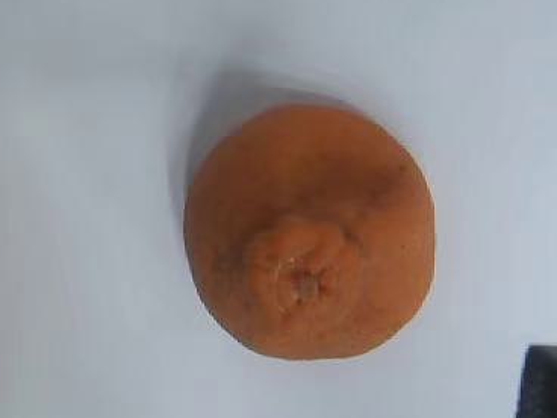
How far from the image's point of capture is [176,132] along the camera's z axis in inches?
10.63

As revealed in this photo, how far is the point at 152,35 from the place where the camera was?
26.4 cm

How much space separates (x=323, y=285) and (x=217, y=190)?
0.05m

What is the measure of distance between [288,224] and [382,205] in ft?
0.11

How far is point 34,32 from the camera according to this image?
0.875 feet

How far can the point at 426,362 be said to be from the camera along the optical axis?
282mm

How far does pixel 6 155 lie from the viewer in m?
0.28

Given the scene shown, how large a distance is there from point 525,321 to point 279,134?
10.9 cm

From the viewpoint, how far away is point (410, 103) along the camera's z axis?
0.26 metres

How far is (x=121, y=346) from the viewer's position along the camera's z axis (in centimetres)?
28.7

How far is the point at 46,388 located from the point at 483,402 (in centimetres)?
16.1

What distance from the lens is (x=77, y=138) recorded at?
273 millimetres

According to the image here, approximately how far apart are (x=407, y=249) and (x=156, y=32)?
112 mm

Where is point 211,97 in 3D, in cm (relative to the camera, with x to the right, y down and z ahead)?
(-2.3, -3.9, 26.7)

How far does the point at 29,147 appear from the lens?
274mm

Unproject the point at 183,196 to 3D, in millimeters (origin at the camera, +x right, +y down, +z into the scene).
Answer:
(-34, -5, 274)

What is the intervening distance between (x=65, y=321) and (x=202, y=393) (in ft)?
0.19

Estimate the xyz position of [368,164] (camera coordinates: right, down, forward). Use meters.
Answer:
(0.029, -0.014, 0.252)
